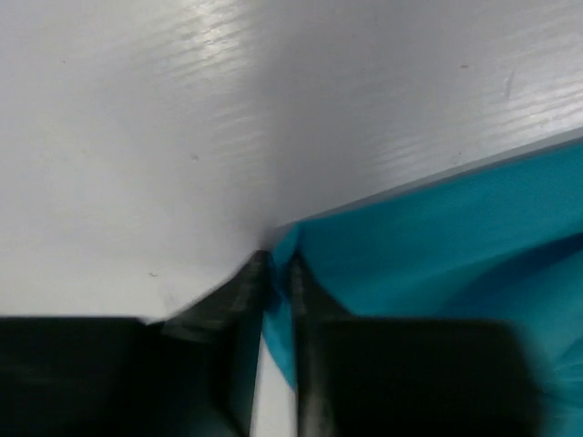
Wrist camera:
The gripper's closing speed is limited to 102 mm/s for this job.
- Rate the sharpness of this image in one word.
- Blurry
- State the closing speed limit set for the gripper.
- 102 mm/s
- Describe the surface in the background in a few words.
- A plain, pale grey surface
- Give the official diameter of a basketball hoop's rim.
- 18 inches (about 46 cm)
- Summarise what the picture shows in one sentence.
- Dark gripper fingers are at the corner of a teal piece of fabric on a pale grey surface.
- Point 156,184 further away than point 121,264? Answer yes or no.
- no
